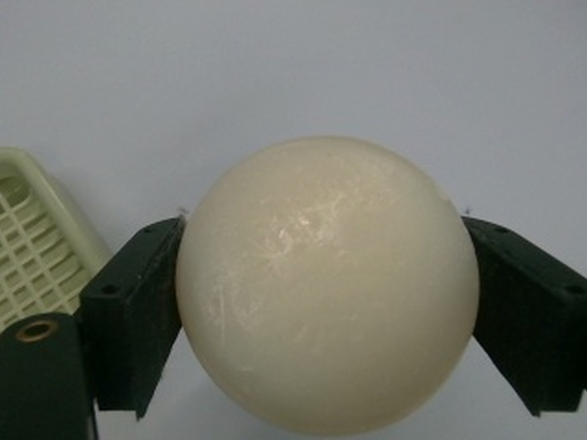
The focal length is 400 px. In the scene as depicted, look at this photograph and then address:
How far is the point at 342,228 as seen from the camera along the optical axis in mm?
76

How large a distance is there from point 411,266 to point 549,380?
0.03 metres

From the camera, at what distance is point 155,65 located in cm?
25.6

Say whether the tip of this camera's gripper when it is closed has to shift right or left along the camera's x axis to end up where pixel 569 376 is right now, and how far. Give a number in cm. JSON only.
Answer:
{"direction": "right", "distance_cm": 4.3}

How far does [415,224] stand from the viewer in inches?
3.09

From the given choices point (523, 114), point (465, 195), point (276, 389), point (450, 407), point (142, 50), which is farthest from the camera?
point (142, 50)

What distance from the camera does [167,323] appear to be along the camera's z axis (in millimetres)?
82

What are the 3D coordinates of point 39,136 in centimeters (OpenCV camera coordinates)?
(-15.2, -5.0, 23.1)

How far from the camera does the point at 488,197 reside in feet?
0.70

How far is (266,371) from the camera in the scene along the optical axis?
0.07 metres

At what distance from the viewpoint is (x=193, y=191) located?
0.21 metres

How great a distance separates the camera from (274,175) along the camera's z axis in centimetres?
8.3

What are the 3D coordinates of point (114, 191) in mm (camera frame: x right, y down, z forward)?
(-98, -16, 214)

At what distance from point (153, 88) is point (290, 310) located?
0.22m

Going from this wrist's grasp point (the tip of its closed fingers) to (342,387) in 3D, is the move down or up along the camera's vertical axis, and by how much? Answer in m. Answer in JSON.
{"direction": "down", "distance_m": 0.022}

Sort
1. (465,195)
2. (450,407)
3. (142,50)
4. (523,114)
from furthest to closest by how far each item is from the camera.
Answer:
(142,50) → (523,114) → (465,195) → (450,407)

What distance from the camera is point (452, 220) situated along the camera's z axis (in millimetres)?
84

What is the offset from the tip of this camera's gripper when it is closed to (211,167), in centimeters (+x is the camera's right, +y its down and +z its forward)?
(-5.1, -3.7, 10.7)

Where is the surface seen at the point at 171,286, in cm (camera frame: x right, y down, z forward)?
(-2.6, 1.4, 8.4)

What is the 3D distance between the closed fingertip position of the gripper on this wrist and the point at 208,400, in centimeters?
9.8

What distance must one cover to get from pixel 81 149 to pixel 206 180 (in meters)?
0.08

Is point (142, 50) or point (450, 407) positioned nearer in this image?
point (450, 407)

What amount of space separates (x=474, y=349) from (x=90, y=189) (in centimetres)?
20.9

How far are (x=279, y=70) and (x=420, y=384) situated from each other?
0.22 m

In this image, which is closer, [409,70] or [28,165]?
[28,165]

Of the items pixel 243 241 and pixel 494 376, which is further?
pixel 494 376

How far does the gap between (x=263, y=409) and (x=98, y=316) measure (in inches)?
1.33
